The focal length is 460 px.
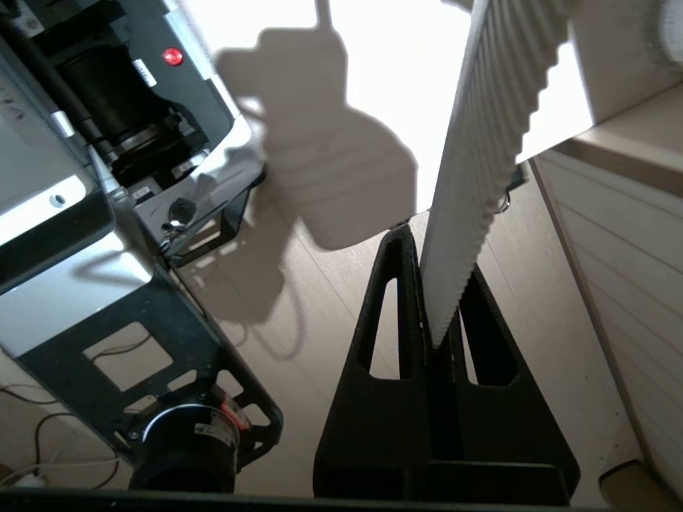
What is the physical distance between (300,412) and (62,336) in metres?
0.939

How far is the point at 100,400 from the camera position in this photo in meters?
0.436

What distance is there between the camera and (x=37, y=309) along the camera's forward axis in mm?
391

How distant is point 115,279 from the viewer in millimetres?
393

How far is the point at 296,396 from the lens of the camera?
124.0 cm

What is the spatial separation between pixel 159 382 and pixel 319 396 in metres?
0.851

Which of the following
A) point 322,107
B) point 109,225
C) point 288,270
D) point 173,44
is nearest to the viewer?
point 322,107

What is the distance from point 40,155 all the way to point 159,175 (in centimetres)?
50.1

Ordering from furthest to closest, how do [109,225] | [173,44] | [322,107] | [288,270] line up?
[288,270] → [173,44] → [109,225] → [322,107]

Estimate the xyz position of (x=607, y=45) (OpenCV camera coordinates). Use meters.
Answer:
(0.167, -0.132, 0.272)

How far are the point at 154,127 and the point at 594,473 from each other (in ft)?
6.039

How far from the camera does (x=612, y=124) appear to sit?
0.931 ft

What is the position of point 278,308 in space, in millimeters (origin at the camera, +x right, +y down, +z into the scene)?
(-151, 128, 1139)

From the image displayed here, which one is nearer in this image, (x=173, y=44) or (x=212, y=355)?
(x=212, y=355)

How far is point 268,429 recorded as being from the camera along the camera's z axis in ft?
1.551

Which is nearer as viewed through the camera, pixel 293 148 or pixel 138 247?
pixel 293 148

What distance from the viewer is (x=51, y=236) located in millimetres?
385

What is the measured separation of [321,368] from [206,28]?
1038 mm

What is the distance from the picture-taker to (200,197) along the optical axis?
78.3cm

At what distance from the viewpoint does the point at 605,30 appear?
26.9 centimetres

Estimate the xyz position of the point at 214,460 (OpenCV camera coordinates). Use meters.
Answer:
(-0.104, 0.169, 0.389)

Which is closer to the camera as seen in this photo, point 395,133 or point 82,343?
point 395,133

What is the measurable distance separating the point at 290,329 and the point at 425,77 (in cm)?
95.0
